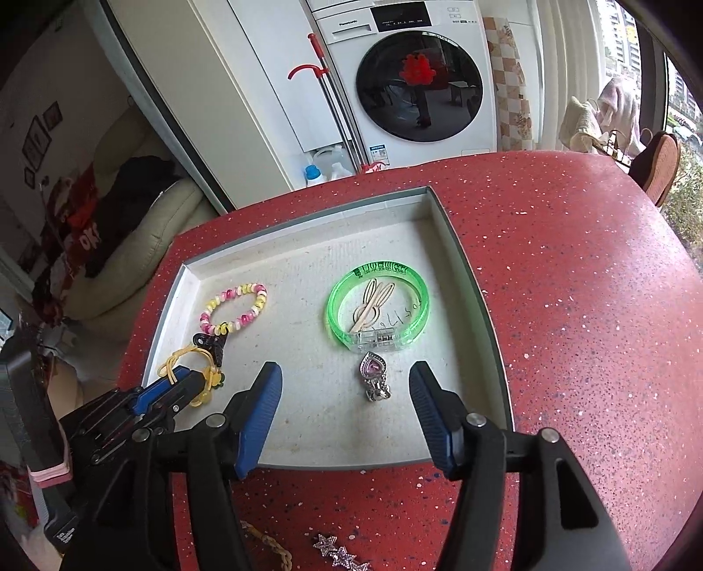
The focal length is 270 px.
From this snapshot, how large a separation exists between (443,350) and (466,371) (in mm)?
21

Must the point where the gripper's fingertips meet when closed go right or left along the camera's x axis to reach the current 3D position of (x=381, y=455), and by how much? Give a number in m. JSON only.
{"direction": "right", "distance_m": 0.022}

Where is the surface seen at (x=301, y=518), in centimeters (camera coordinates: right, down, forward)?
(-2.8, 14.5, 13.5)

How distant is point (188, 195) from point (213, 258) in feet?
2.637

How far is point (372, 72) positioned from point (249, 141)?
0.521m

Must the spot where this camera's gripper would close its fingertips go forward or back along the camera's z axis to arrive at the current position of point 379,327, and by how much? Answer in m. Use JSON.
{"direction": "forward", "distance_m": 0.064}

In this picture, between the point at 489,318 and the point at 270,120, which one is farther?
the point at 270,120

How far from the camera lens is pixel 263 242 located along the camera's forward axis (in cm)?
26.6

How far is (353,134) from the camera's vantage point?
0.932 m

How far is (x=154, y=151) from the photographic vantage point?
0.907 metres

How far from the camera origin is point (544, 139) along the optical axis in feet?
2.380

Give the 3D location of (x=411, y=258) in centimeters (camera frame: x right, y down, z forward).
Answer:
(5.6, -3.5, 22.2)

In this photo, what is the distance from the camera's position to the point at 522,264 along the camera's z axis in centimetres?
18.6

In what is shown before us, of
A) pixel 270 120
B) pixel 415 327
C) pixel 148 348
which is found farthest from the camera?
pixel 270 120

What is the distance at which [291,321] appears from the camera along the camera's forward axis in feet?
0.733

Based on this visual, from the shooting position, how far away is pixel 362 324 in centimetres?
19.7

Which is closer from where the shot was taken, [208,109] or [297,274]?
[297,274]

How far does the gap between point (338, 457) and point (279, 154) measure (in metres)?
0.927

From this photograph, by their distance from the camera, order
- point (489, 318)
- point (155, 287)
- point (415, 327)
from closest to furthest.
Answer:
point (489, 318)
point (415, 327)
point (155, 287)

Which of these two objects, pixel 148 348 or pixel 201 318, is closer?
pixel 201 318

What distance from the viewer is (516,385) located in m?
0.142

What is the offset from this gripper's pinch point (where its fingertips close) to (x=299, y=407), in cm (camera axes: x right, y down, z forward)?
(-3.2, 3.9, 4.9)

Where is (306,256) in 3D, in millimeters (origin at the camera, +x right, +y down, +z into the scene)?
(-37, -44, 263)

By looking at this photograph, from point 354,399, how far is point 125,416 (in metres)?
0.169

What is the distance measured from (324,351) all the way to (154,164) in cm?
127.2

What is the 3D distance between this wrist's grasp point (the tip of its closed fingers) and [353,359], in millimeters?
58

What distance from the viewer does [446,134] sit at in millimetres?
906
